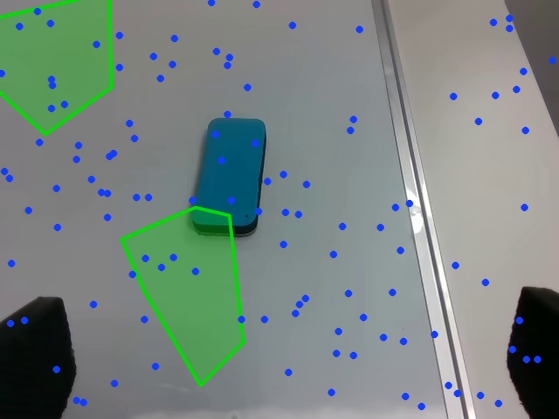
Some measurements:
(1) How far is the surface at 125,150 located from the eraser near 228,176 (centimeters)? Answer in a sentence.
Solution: A straight line from the surface at 125,150 to the eraser near 228,176 would be 10.1 cm long.
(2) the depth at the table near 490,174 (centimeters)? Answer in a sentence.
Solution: The camera is separated from the table near 490,174 by 46.0 cm.
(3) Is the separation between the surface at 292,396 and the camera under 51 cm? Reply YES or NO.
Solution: YES.
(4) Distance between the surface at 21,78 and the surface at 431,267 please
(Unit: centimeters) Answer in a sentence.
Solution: The actual distance between the surface at 21,78 and the surface at 431,267 is close to 40.8 cm.
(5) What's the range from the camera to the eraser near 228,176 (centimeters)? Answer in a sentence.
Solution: The picture puts the eraser near 228,176 at a depth of 42.8 cm.
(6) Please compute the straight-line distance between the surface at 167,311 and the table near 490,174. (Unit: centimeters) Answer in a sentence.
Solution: Between the surface at 167,311 and the table near 490,174, the distance is 29.1 cm.
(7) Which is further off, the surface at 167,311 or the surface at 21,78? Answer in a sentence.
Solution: Of the surface at 167,311 and the surface at 21,78, the more remote from the camera is the surface at 21,78.
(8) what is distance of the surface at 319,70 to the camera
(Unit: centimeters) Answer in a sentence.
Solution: Judging by eye, the surface at 319,70 is 52.0 cm from the camera.
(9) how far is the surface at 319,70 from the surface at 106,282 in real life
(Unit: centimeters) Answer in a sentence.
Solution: The distance of the surface at 106,282 from the surface at 319,70 is about 28.1 cm.
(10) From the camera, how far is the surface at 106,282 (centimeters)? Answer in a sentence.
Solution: In camera coordinates, the surface at 106,282 has a depth of 39.8 cm.
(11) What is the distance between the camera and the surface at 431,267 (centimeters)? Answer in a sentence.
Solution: Along the camera's viewing axis, the surface at 431,267 is 41.5 cm out.
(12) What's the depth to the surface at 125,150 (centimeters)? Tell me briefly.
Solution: The surface at 125,150 sits 46.1 cm from the camera.
